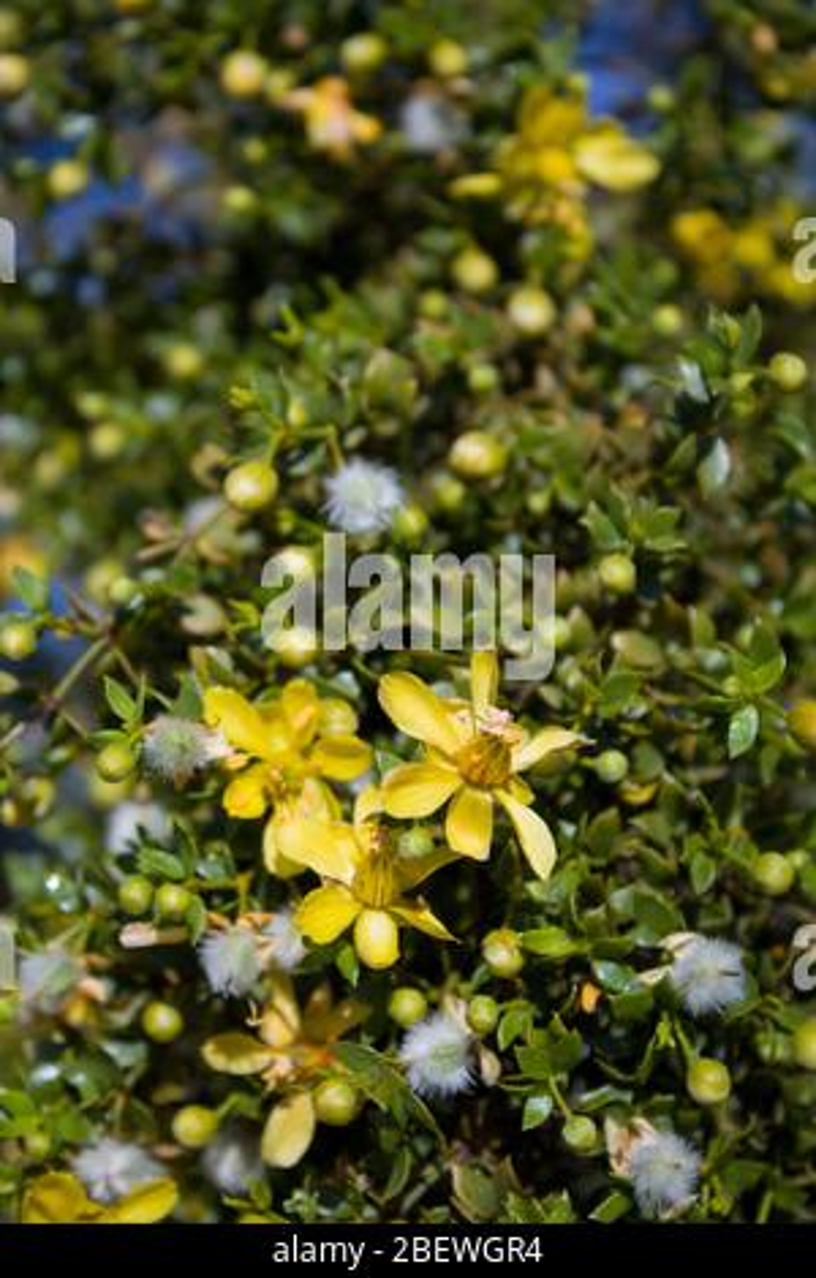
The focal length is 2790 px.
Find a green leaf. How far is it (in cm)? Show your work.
Location: (384, 1086)
Endpoints: (341, 1042), (439, 1137)
Size in the image = √((439 - 341)² + (1137 - 1042)²) = 136 px
Physical size ≈ 1.3 cm
Depth = focal length × physical size / size in the image = 2790 × 1.3 / 136 = 26.7 cm
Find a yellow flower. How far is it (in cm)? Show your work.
Location: (469, 762)
Endpoints: (401, 672), (548, 874)
Size in the image = √((548 - 401)² + (874 - 672)²) = 250 px
Physical size ≈ 2.5 cm
Depth = focal length × physical size / size in the image = 2790 × 2.5 / 250 = 27.9 cm
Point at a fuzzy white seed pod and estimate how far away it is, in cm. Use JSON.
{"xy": [439, 1056], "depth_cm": 27.5}
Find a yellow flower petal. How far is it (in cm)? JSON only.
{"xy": [531, 836], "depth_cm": 27.4}
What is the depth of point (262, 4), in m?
0.359
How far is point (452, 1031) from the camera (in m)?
0.277
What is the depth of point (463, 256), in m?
0.351
